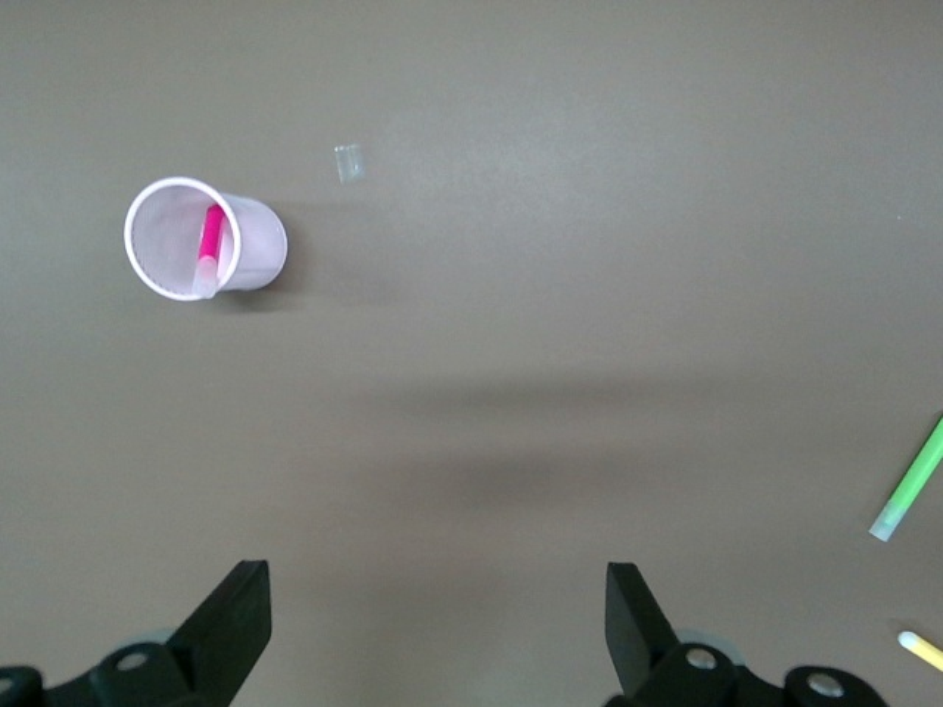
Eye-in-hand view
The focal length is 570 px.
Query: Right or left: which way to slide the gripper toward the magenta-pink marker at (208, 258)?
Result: left
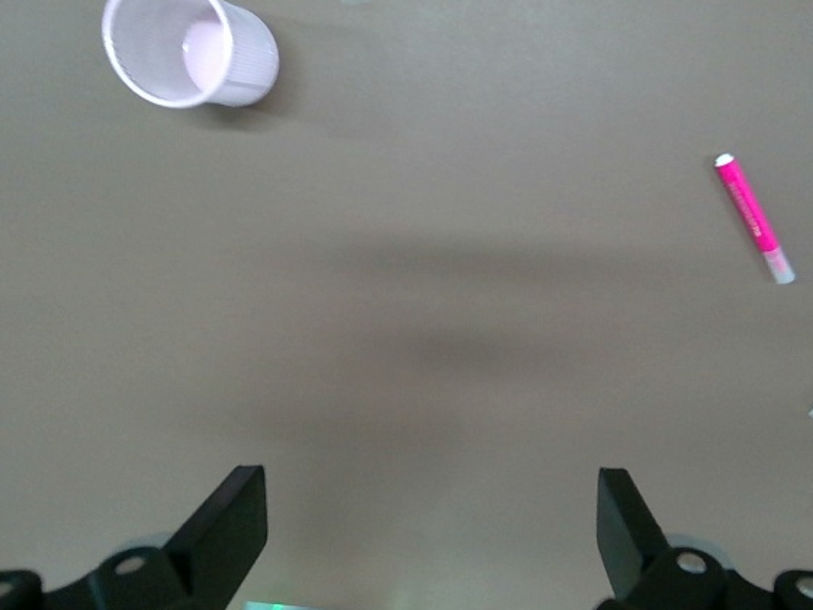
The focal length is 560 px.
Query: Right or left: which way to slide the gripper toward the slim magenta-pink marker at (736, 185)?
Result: right
